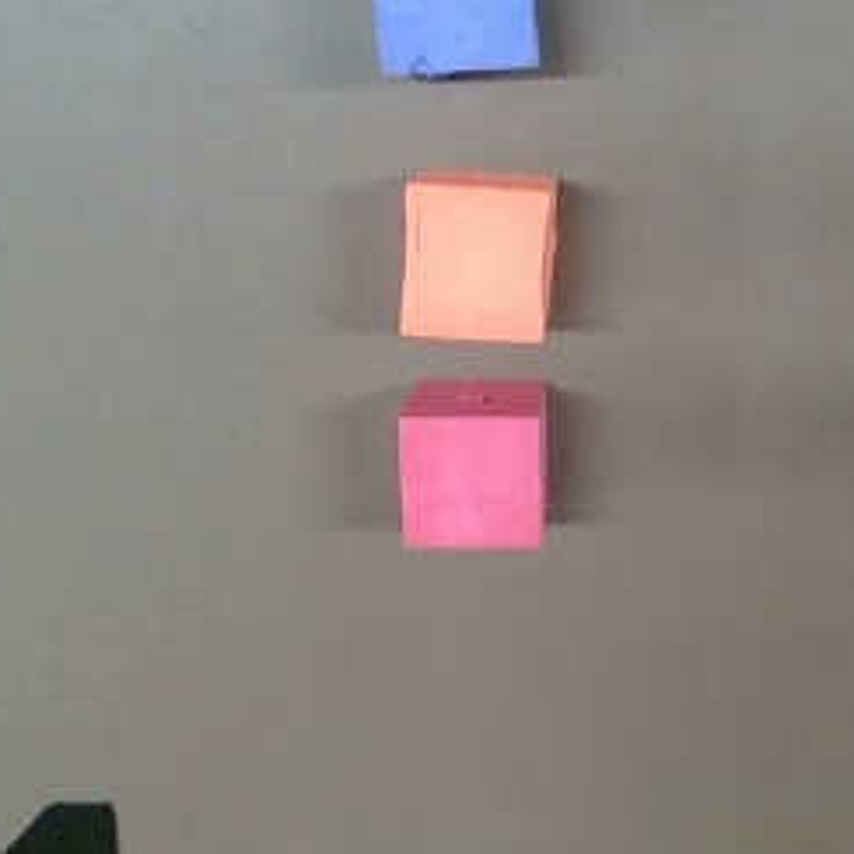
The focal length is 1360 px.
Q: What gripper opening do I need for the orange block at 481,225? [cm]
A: 5.9 cm
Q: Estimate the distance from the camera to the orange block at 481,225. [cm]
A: 55.4 cm
